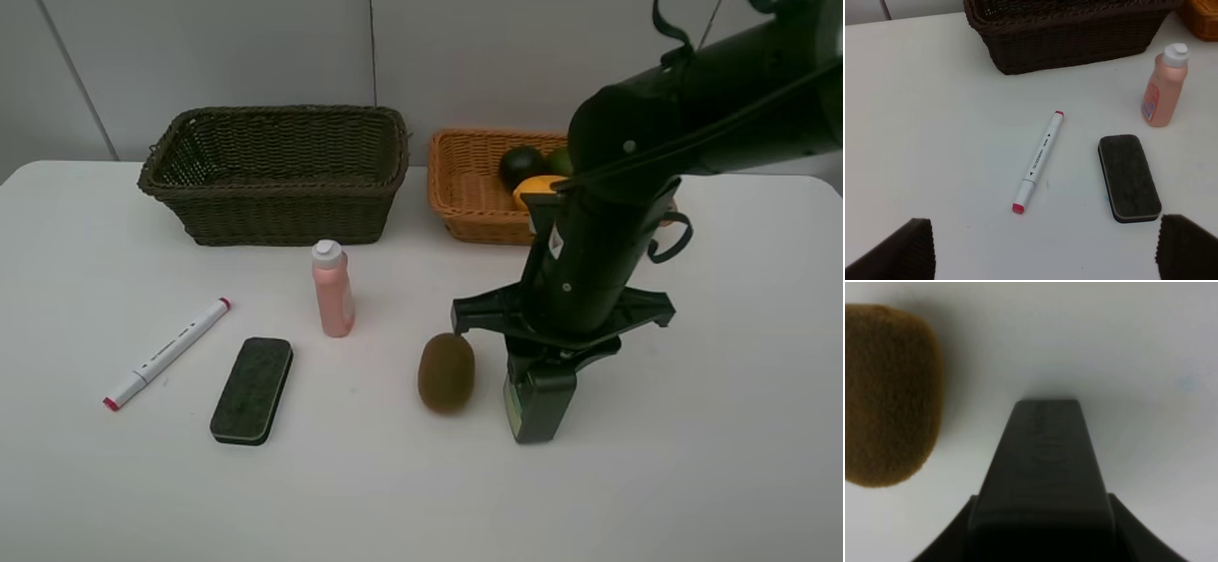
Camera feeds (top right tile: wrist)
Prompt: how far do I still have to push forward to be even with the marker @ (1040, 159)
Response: Around 0.303 meters

